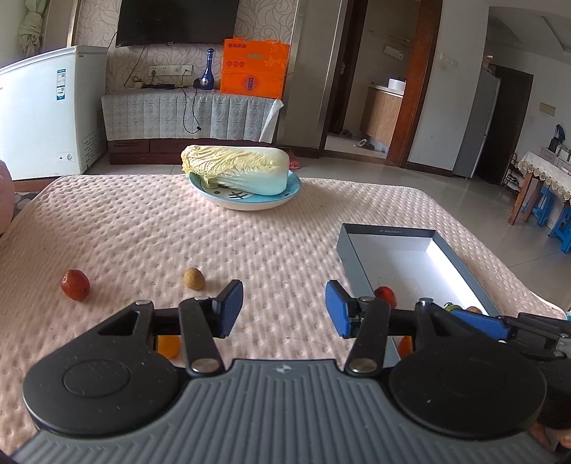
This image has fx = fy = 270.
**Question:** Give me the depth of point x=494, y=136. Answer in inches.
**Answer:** 106.6 inches

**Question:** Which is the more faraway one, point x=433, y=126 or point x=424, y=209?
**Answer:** Point x=433, y=126

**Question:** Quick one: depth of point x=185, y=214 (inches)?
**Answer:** 15.5 inches

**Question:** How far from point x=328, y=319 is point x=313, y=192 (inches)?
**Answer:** 12.2 inches

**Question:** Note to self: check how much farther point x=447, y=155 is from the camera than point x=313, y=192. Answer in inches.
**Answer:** 82.1 inches

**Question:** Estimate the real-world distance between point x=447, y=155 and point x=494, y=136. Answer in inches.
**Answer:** 44.1 inches

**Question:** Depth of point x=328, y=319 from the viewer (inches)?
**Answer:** 10.6 inches

